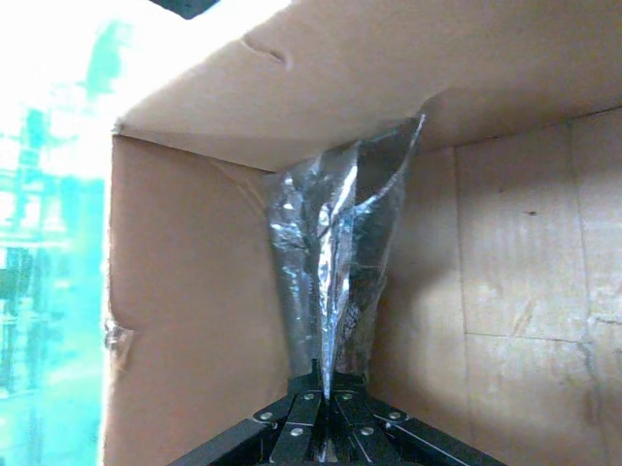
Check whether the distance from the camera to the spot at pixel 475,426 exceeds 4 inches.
Yes

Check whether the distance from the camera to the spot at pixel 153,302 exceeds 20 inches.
No

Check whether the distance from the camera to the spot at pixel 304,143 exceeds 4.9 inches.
Yes

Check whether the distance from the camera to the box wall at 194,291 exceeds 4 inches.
Yes

